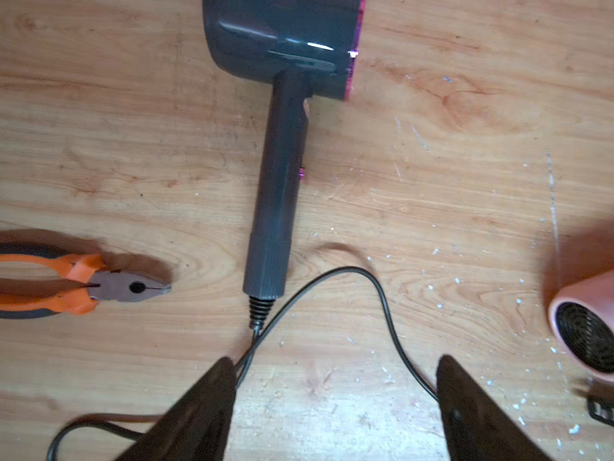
Tell me the end-effector-frame translation to the black hair dryer at pixel (287, 43). Answer in inches. Write numbers in words.
left by one inch, up by four inches, forward by six inches

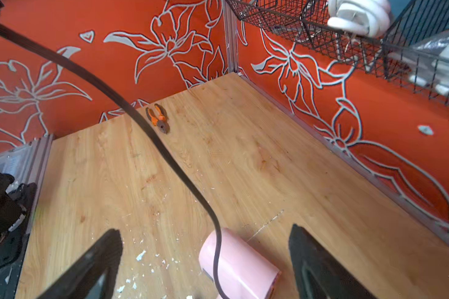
Tell me the end-effector-frame translation to the pink hair dryer at pixel (248, 275). Answer in inches. Write numbers in words.
right by two inches, down by nine inches, forward by four inches

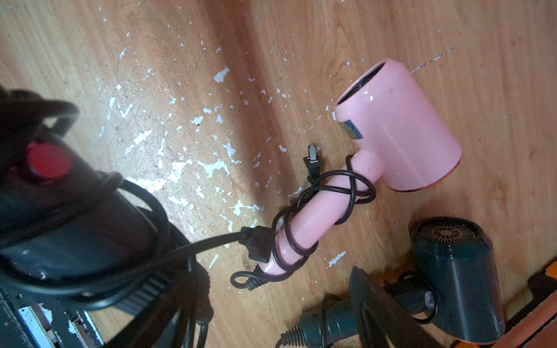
Tell me the end-effector-frame translation to the pink hair dryer at pixel (410, 151). Answer in inches. Write numbers in words.
right by five inches, up by one inch, forward by four inches

